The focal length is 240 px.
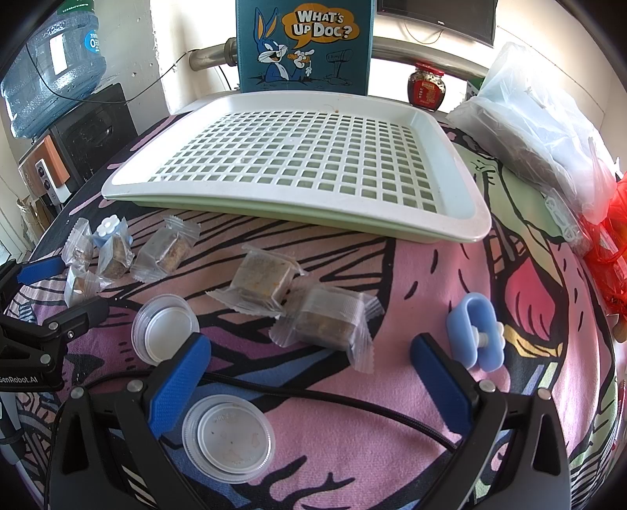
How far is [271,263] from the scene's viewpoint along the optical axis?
0.121 meters

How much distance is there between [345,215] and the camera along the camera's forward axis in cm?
11.8

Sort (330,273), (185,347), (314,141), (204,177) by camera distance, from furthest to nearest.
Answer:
(314,141), (204,177), (330,273), (185,347)

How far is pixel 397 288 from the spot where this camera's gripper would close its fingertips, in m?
0.054

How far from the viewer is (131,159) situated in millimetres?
175

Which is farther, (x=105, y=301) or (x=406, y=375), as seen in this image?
(x=105, y=301)

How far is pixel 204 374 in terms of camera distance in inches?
4.01

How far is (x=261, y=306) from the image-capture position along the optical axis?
11.2 centimetres

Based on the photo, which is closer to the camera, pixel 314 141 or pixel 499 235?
pixel 499 235

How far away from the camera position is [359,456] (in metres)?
0.079

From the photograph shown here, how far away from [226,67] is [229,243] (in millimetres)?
708

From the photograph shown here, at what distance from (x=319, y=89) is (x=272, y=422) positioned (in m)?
0.490

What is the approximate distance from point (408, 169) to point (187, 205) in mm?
187

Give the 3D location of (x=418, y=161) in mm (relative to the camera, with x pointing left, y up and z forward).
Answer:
(-107, 103, 207)

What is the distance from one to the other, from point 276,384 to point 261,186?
0.102m

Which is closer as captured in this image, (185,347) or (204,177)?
(185,347)

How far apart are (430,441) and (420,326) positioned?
0.205 ft

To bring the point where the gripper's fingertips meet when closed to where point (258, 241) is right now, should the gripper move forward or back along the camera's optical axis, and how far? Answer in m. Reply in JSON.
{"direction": "forward", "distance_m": 0.024}

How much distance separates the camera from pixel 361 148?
209 mm

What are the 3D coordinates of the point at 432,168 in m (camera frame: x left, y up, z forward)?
(-0.114, 0.091, 0.193)

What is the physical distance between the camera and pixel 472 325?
10.6cm

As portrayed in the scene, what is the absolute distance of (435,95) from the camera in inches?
13.68

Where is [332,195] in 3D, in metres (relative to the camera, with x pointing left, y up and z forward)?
(-0.011, 0.036, 0.122)

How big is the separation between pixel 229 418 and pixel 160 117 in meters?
0.599

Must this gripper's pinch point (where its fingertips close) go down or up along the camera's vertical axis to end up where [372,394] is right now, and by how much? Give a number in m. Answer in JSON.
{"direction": "down", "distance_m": 0.023}

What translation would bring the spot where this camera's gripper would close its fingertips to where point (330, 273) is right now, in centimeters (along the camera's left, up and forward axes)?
(-1.1, 3.2, 0.9)

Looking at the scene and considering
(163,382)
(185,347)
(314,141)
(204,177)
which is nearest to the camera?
(163,382)
